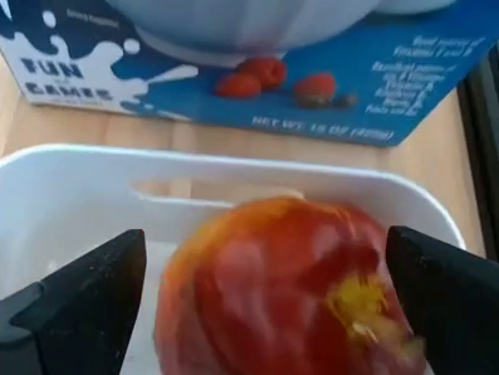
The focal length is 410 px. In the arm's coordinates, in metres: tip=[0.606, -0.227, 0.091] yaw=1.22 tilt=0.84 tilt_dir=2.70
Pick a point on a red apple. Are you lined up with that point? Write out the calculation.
Red apple: pixel (288, 286)
Where the gripper would land if it went straight down: (263, 251)
Offset right in the picture ≈ 0.002 m
Offset up in the picture ≈ -0.012 m
Picture right, in the arm's axes = (cos(yaw), sin(yaw)) = (cos(1.22), sin(1.22)) = (0.344, 0.939)
Picture up, in the arm's axes = (-sin(yaw), cos(yaw)) = (-0.939, 0.344)
Move = offset right × picture right + offset up × picture up = 0.002 × (0.344, 0.939) + (-0.012) × (-0.939, 0.344) = (0.012, -0.002) m
Target = tip + move = (0.606, -0.227) + (0.012, -0.002) = (0.618, -0.229) m
Length of the move = √(0.012² + (-0.002)²) = 0.012 m
Lined up (within 0.02 m)? 0.012 < 0.02, so yes
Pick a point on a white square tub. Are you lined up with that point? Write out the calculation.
White square tub: pixel (74, 164)
Where the gripper would land if it went straight down: (263, 251)
Offset right in the picture ≈ -0.053 m
Offset up in the picture ≈ 0.023 m
Picture right, in the arm's axes = (cos(yaw), sin(yaw)) = (cos(1.22), sin(1.22)) = (0.344, 0.939)
Picture up, in the arm's axes = (-sin(yaw), cos(yaw)) = (-0.939, 0.344)
Move = offset right × picture right + offset up × picture up = -0.053 × (0.344, 0.939) + 0.023 × (-0.939, 0.344) = (-0.040, -0.042) m
Target = tip + move = (0.606, -0.227) + (-0.040, -0.042) = (0.566, -0.269) m
Length of the move = √((-0.040)² + (-0.042)²) = 0.058 m
Lined up (within 0.02 m)? 0.058 ≥ 0.02, so no
